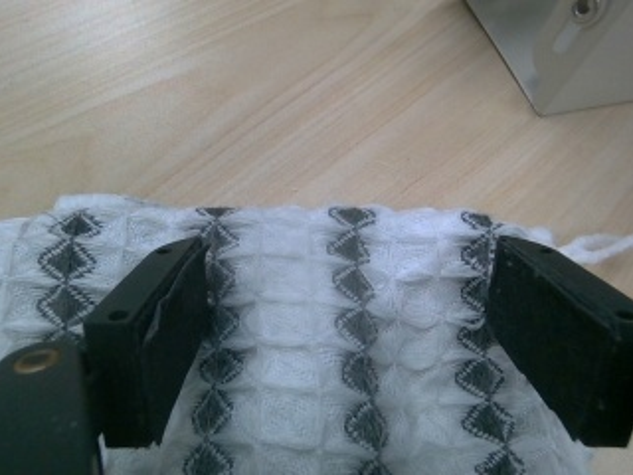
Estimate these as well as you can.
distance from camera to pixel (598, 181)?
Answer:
17.0 cm
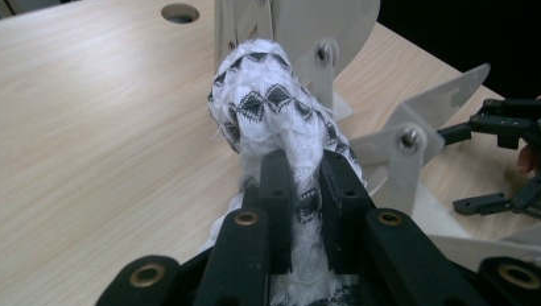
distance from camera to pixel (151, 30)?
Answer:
35.3 cm
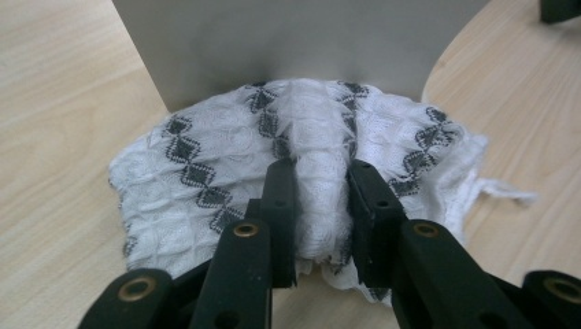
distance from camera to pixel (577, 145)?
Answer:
16.6 cm
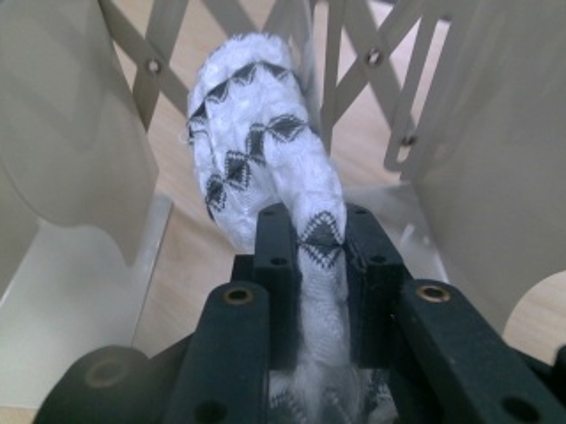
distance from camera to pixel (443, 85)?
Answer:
20.9 cm
